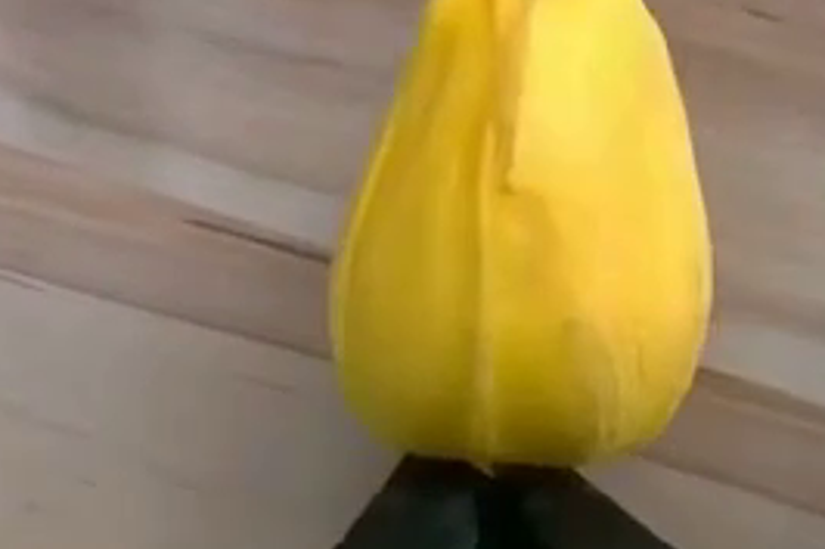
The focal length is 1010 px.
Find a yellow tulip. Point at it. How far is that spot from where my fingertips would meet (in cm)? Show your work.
Where the fingertips would meet: pixel (493, 491), depth ≈ 11.0 cm
Yellow tulip: pixel (522, 271), depth ≈ 9.1 cm
Forward = object depth − fingertip depth = 9.1 − 11.0 = -1.9 cm
Right of the fingertips ≈ 0.1 cm
Down from the fingertips ≈ -2.3 cm
Straight-line distance = √(forward² + right² + down²) = √((-1.9)² + 0.1² + (-2.3)²) = 3.0 cm
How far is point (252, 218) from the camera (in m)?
0.116
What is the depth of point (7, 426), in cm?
12.5
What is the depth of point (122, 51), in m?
0.115
